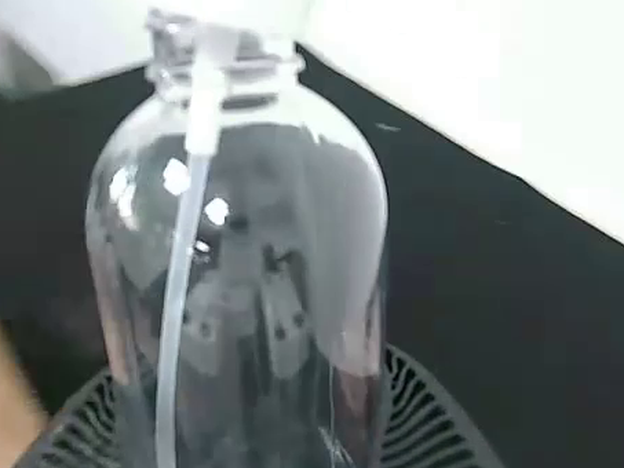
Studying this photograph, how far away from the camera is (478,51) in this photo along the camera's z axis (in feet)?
1.466

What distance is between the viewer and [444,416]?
0.099 meters

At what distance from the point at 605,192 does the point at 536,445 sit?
0.211 m

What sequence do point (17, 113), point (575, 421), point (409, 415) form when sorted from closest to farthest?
point (409, 415) < point (575, 421) < point (17, 113)

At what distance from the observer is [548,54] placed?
1.363 ft

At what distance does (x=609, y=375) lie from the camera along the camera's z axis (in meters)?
0.315

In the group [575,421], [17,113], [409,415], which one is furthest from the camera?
[17,113]

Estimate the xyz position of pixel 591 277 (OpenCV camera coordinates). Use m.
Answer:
(0.159, 0.025, 0.361)

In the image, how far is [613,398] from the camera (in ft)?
1.004

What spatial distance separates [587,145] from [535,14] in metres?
0.092

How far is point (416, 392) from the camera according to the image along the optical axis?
0.106 m

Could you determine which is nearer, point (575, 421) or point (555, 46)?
point (575, 421)

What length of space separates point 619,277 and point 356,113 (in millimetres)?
196

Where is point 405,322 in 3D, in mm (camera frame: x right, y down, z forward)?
(47, 45, 316)

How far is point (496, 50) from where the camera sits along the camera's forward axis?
1.436ft

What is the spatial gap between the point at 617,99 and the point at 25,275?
0.362 metres

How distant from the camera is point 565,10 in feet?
1.295

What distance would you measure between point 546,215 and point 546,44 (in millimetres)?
113

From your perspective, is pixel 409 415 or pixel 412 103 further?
pixel 412 103

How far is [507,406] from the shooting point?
11.46 inches

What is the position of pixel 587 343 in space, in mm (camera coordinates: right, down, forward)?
(142, 57, 328)
